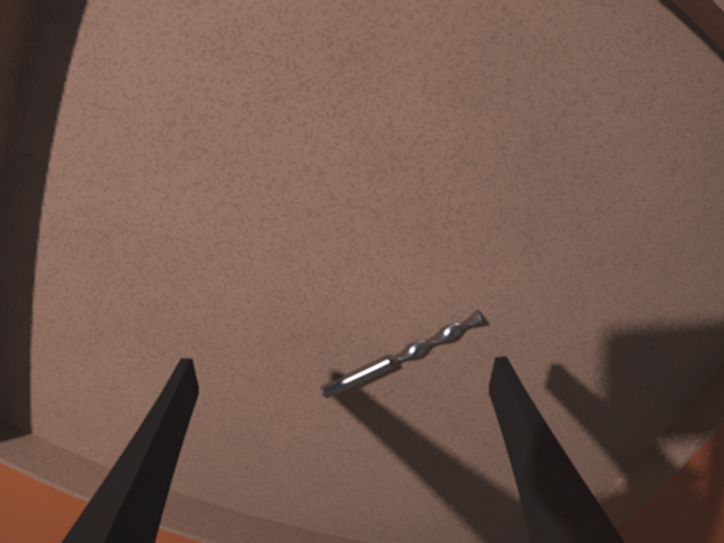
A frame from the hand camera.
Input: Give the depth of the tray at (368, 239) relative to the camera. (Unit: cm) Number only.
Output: 14.7
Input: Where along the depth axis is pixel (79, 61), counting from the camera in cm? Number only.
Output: 11.5
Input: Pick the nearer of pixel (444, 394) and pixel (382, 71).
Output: pixel (382, 71)
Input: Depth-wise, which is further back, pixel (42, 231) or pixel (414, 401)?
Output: pixel (414, 401)
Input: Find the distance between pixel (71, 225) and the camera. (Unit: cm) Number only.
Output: 13.9
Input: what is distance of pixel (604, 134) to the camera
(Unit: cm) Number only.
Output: 13.5
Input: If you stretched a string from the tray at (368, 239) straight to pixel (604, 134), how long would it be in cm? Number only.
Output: 8.4
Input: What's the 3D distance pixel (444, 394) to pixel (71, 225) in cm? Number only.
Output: 14.8
